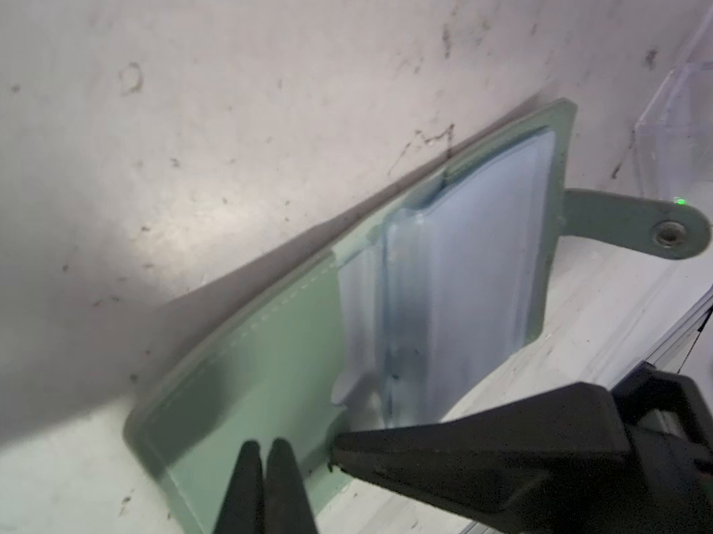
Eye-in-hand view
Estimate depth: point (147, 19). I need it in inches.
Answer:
Roughly 2.4 inches.
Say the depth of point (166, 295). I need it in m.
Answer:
Depth: 0.087 meters.
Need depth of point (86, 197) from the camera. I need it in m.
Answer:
It's 0.067 meters away.
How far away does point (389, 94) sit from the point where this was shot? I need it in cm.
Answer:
About 10.3 centimeters from the camera.
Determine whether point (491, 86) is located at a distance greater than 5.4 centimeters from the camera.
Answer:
yes
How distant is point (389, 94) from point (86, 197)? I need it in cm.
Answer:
Estimated: 6.8 centimeters.
